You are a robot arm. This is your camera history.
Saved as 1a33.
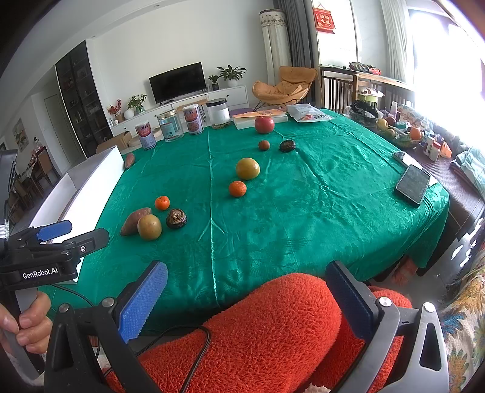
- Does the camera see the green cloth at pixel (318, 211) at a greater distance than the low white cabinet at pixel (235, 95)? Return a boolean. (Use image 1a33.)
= False
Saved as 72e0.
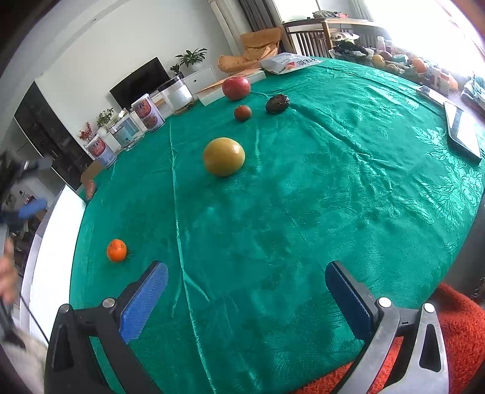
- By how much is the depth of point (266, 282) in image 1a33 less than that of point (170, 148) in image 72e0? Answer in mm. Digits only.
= 132
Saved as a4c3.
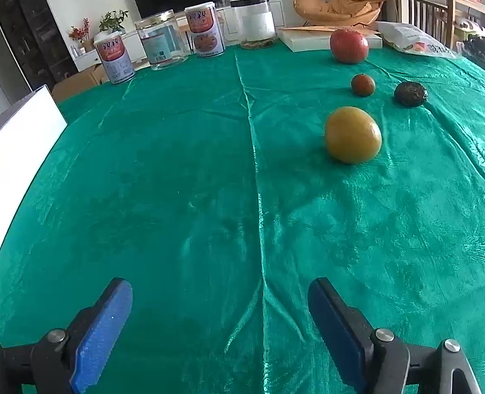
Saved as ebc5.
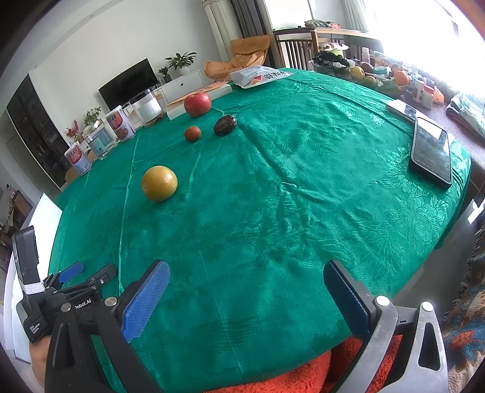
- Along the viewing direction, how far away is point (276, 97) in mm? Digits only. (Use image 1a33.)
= 1760
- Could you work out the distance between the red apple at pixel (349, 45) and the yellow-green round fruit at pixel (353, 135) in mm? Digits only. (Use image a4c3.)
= 270
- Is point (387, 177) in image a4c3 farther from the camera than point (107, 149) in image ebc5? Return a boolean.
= False
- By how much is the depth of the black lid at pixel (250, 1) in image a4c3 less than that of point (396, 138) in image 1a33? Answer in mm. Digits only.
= 147
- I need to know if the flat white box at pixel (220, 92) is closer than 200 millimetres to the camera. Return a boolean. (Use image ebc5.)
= False
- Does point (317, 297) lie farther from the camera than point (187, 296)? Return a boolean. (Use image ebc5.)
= False
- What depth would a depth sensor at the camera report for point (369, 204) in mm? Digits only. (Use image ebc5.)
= 164
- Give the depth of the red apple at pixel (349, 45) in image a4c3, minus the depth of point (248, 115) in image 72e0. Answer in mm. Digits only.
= 47
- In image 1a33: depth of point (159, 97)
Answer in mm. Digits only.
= 2415
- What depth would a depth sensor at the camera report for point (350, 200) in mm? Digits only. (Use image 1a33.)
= 326
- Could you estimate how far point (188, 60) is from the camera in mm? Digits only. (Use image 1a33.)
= 2131
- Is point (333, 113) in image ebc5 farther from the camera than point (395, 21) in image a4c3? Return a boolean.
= False
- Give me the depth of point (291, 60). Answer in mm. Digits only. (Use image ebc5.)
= 1659
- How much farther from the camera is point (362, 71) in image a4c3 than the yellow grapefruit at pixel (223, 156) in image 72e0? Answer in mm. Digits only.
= 145
